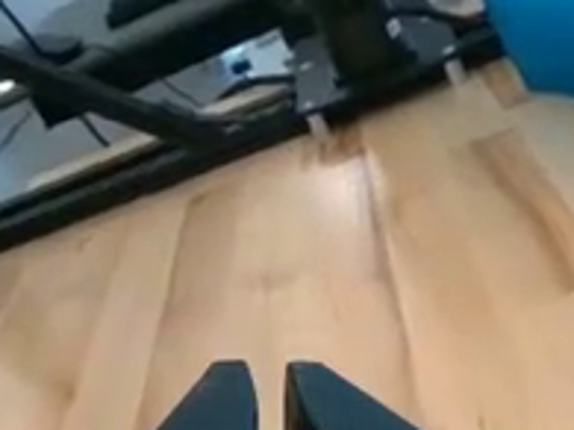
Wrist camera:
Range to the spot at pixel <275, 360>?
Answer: 46.8 cm from the camera.
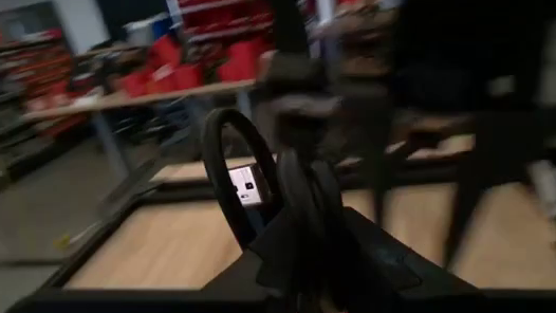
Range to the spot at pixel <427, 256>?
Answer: 45.1 cm from the camera.
